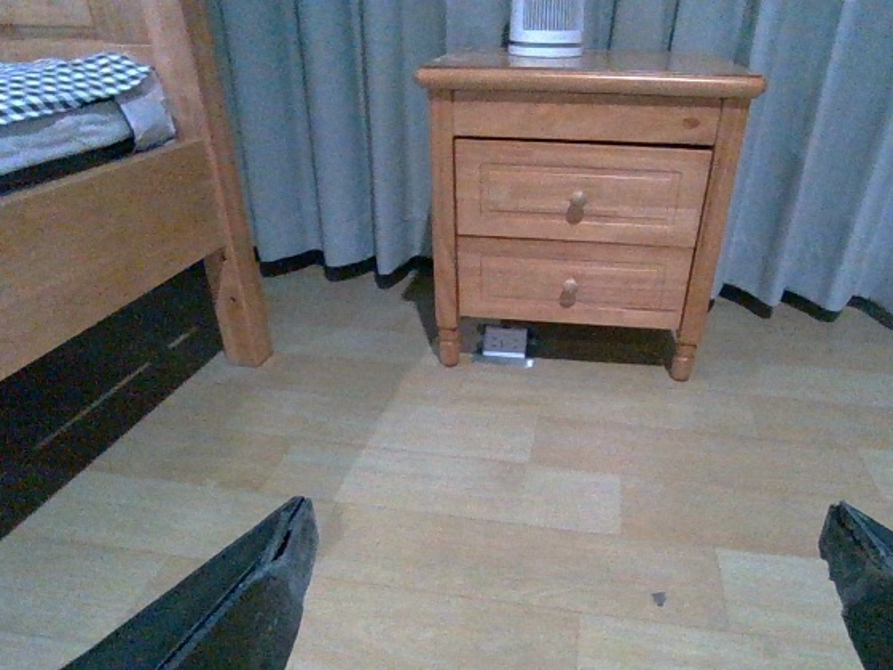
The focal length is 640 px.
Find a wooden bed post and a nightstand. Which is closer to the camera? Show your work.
Wooden bed post: pixel (179, 24), depth ≈ 81.3 cm
Nightstand: pixel (582, 171), depth ≈ 91.6 cm
Compare the depths: 81.3 < 91.6
Closer to the camera: wooden bed post
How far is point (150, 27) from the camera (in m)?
0.818
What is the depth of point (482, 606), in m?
0.711
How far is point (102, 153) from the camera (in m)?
0.788
